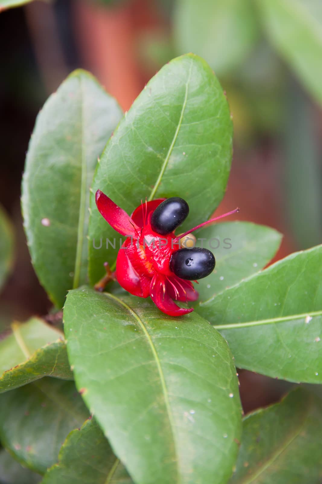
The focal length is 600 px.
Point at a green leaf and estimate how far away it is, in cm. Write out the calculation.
Pixel: (64, 180)
Opposite edges: (52, 300), (79, 70)
Span in the image = √((79 - 52)² + (300 - 70)²) = 232 px
True span ≈ 4.9 cm
Depth = focal length · true span / span in the image = 600 · 4.9 / 232 = 12.7 cm
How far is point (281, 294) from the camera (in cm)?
11.2
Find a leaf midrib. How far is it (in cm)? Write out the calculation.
Pixel: (81, 201)
Opposite edges: (77, 287), (81, 79)
Span in the image = √((81 - 77)² + (287 - 79)²) = 208 px
True span ≈ 4.5 cm
Depth = focal length · true span / span in the image = 600 · 4.5 / 208 = 13.0 cm
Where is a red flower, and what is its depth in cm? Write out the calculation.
Pixel: (148, 256)
Opposite edges: (98, 190), (180, 314)
Span in the image = √((180 - 98)² + (314 - 190)²) = 149 px
True span ≈ 2.7 cm
Depth = focal length · true span / span in the image = 600 · 2.7 / 149 = 10.9 cm
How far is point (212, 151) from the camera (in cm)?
11.4
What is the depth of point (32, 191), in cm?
12.6
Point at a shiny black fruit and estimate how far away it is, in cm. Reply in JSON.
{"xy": [192, 263], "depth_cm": 10.1}
